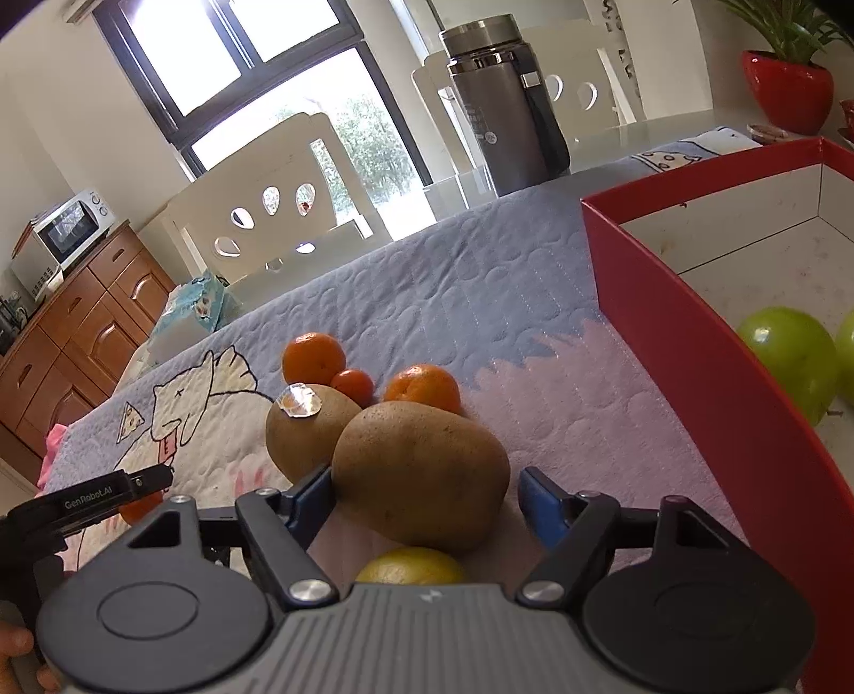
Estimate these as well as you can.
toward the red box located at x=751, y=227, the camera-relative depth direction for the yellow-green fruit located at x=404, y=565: farther
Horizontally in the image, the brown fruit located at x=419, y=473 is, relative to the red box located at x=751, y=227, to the left.
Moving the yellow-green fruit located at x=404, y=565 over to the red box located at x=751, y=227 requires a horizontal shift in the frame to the right.
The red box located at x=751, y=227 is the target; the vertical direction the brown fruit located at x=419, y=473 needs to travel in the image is up.
